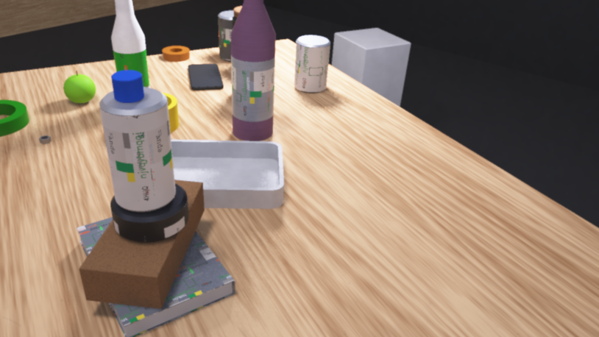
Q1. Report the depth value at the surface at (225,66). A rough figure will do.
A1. 1229 mm

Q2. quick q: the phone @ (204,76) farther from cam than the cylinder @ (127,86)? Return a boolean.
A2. True

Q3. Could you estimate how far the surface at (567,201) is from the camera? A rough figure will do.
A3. 2321 mm

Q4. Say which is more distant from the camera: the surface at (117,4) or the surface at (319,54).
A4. The surface at (319,54)

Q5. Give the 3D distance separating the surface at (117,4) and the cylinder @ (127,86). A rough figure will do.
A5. 504 mm

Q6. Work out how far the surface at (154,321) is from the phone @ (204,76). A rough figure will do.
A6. 714 mm

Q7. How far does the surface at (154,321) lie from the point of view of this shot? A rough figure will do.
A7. 537 mm

